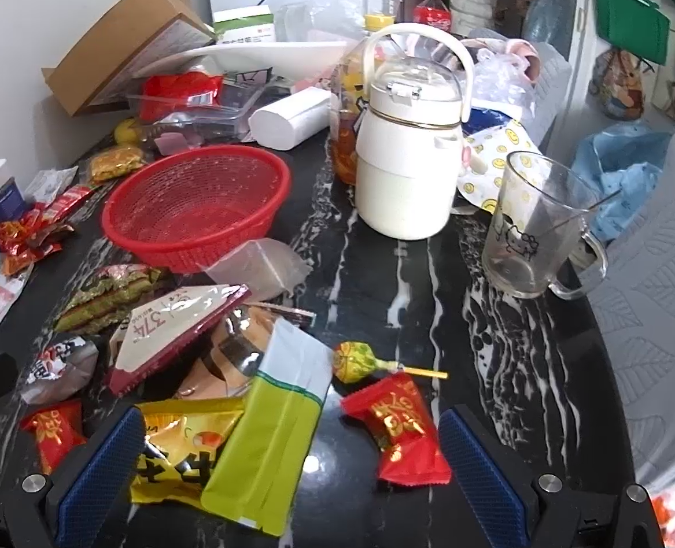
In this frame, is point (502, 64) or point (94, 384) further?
point (502, 64)

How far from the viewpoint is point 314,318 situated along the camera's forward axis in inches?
10.34

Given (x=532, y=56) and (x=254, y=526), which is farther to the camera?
(x=532, y=56)

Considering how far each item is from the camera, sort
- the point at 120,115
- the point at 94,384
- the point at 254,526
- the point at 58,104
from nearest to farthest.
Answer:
the point at 254,526
the point at 94,384
the point at 58,104
the point at 120,115

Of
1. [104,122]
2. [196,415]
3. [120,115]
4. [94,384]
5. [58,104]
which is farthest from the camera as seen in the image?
[120,115]

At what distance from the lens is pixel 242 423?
174 millimetres

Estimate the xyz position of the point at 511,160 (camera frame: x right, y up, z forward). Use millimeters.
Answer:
(147, 95, 262)

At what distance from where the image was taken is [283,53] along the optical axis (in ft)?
1.597

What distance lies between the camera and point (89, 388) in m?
0.210

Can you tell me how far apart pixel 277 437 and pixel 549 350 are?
8.98 inches

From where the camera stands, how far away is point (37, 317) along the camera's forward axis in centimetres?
25.2

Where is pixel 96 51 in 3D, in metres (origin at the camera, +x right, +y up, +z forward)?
(-0.332, 0.338, 0.354)

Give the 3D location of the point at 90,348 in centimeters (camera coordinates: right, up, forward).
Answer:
(-16.7, -4.9, 19.6)

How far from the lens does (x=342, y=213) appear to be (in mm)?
373

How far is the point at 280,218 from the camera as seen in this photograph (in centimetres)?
36.3

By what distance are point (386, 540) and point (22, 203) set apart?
1.881ft

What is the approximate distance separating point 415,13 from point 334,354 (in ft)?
2.752

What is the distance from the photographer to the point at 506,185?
0.253 m

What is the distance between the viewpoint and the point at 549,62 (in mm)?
427

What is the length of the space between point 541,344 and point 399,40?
23.36 inches

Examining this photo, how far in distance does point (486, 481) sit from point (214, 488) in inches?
5.36

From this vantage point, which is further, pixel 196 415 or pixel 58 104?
pixel 58 104

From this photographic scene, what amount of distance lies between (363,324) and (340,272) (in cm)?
5.8
